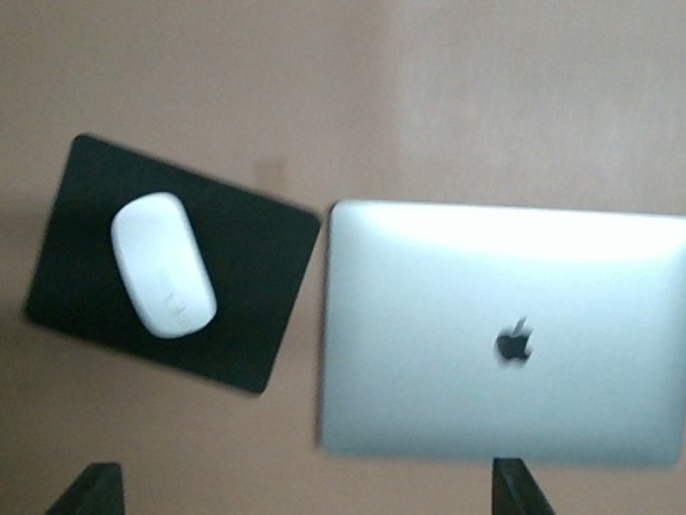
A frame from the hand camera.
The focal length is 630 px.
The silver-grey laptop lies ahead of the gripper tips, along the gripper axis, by 0.34 m.
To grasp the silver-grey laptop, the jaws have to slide right.
